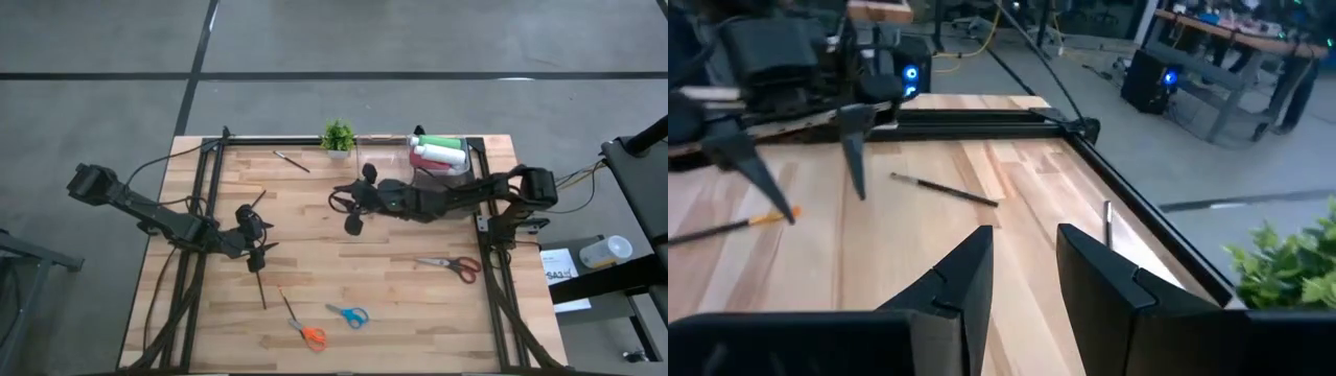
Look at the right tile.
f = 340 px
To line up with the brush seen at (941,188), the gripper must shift left.
